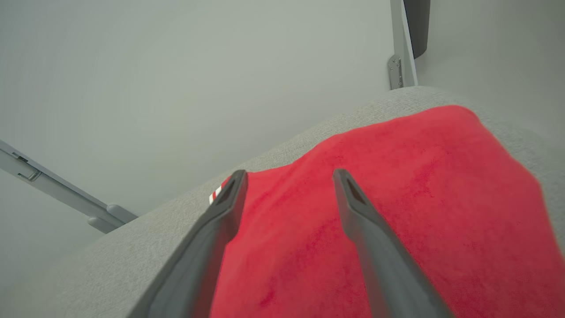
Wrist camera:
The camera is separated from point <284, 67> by 50.7 centimeters.
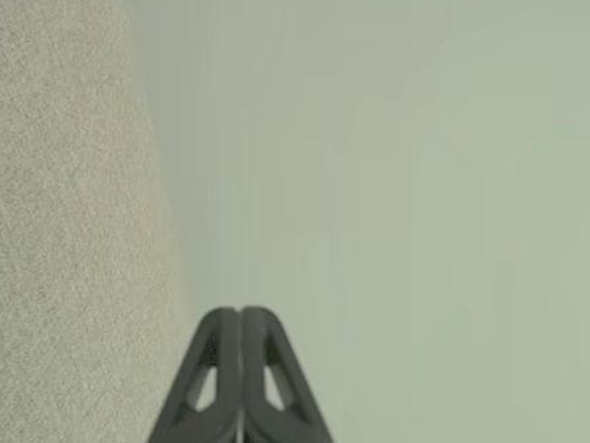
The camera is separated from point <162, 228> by 40.9 centimeters.
